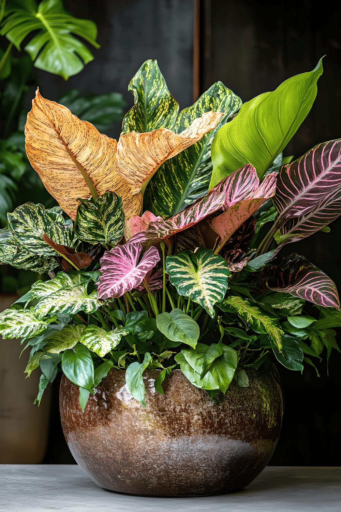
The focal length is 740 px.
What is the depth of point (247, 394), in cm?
133.6
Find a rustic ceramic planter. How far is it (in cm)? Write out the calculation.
Position in the image: (173, 434)
Edges: (66, 437), (279, 431)
Size in the image = sqrt((279 - 66)^2 + (437 - 431)^2) = 213 px
Physical size ≈ 37.6 cm
Depth = focal length * physical size / size in the image = 740 * 37.6 / 213 = 130.6 cm
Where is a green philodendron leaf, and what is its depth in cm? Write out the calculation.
Position in the image: (189, 158)
Edges: (162, 216), (224, 86)
Size in the image = sqrt((224 - 162)^2 + (216 - 86)^2) = 144 px
Physical size ≈ 29.4 cm
Depth = focal length * physical size / size in the image = 740 * 29.4 / 144 = 151.1 cm
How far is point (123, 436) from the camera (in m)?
1.30
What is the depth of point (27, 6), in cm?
191.0
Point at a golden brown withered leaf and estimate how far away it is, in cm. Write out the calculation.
Position in the image: (73, 157)
Edges: (30, 111), (130, 216)
Size in the image = sqrt((130 - 30)^2 + (216 - 111)^2) = 145 px
Physical size ≈ 26.4 cm
Depth = focal length * physical size / size in the image = 740 * 26.4 / 145 = 134.7 cm
